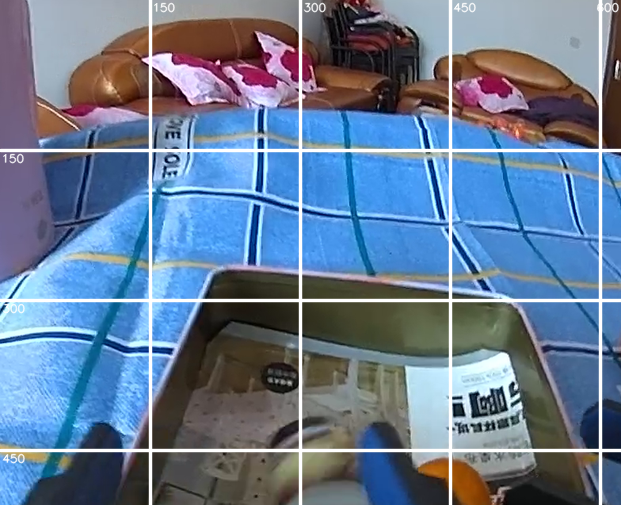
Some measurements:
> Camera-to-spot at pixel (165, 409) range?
approx. 158 mm
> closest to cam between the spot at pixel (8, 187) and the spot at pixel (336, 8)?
the spot at pixel (8, 187)
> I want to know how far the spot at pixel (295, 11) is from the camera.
approx. 3735 mm
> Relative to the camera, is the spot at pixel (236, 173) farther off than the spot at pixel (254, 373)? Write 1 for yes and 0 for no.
1
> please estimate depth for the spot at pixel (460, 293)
approx. 219 mm
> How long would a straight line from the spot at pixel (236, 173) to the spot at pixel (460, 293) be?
approx. 220 mm
